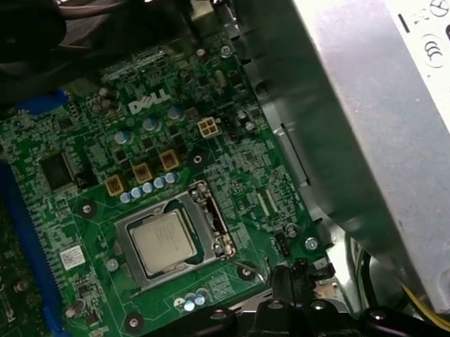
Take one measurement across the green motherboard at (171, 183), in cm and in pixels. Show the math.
Real span ~ 15.9 cm
Edges: (39, 237), (276, 142)
Span in the image = sqrt((276 - 39)**2 + (237 - 142)**2) = 255 px
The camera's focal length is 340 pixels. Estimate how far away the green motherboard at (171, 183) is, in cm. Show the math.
Distance = focal length * real span / span in the image = 340 * 15.9 / 255 = 21.2 cm
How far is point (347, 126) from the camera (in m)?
0.077
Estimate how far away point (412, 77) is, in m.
0.075
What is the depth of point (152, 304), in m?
0.207
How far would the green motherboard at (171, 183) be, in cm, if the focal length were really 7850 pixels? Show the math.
Distance = focal length * real span / span in the image = 7850 * 15.9 / 255 = 489.5 cm
